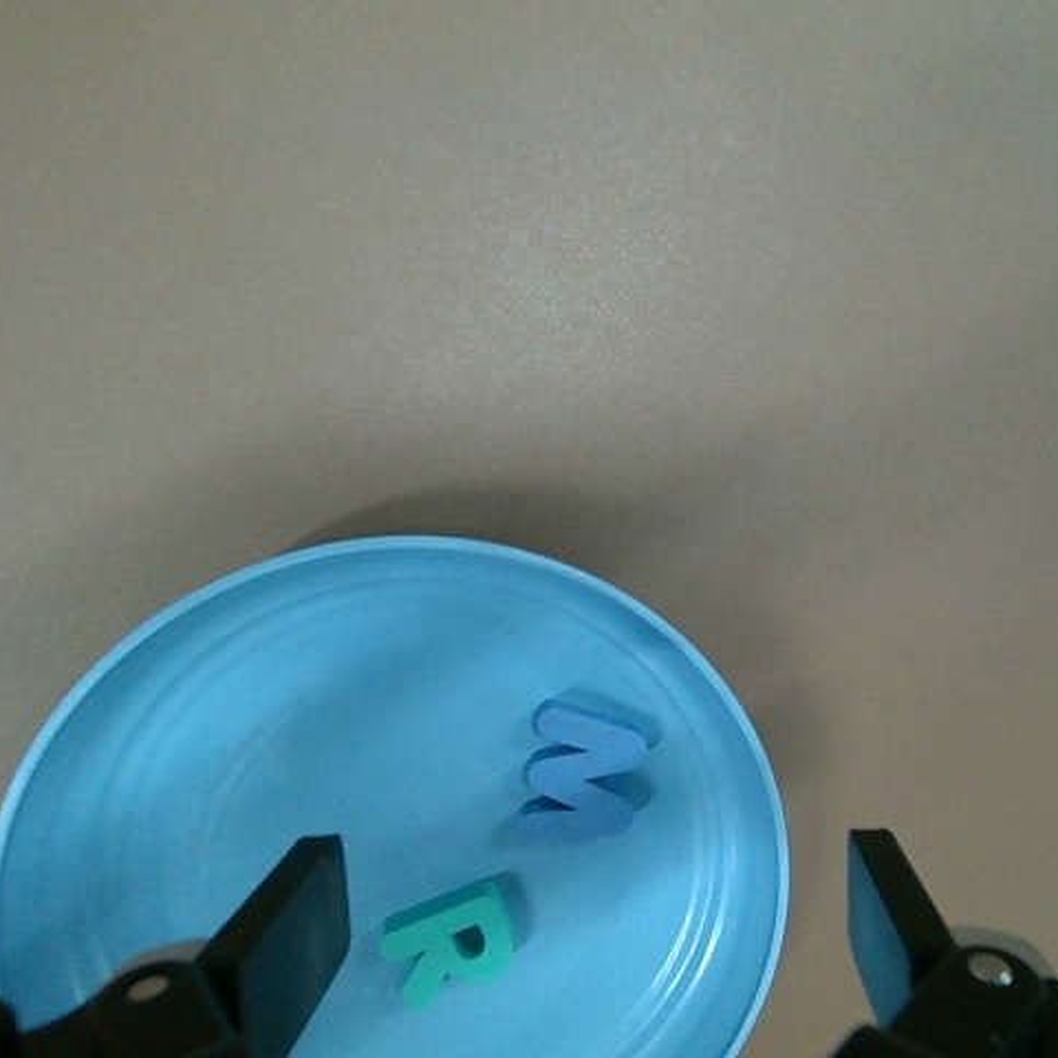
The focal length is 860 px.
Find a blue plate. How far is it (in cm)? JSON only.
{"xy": [344, 688], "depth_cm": 22.6}
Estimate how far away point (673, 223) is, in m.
0.23
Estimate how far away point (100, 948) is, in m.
0.22
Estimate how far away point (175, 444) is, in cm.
21.5
